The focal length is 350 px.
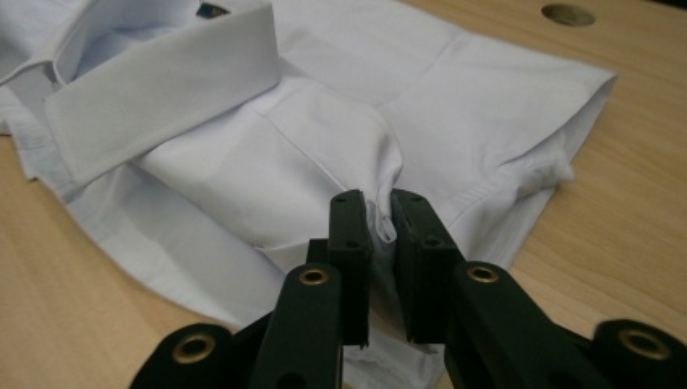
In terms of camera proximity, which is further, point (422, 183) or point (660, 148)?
point (660, 148)

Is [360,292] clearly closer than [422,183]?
Yes

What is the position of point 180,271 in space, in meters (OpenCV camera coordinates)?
(-0.079, 0.038, 0.170)

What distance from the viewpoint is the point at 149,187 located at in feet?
0.64

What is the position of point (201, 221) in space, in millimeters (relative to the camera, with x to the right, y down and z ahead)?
(-73, 14, 182)

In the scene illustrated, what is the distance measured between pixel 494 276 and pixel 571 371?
0.080 feet

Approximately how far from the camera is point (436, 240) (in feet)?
0.26

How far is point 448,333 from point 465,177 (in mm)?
129

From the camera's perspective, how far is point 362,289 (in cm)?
7.6

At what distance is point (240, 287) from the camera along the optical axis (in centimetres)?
16.5

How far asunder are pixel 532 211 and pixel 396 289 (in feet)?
0.46

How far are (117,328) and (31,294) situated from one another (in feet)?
0.16

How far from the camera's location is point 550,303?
163mm

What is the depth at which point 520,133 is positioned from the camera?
20.4 centimetres

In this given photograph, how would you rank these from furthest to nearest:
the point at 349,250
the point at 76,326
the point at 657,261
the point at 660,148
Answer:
1. the point at 660,148
2. the point at 657,261
3. the point at 76,326
4. the point at 349,250

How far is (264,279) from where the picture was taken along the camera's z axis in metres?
0.17

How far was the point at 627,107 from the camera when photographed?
25.5cm

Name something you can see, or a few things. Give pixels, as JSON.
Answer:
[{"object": "shirt", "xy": [357, 138]}]
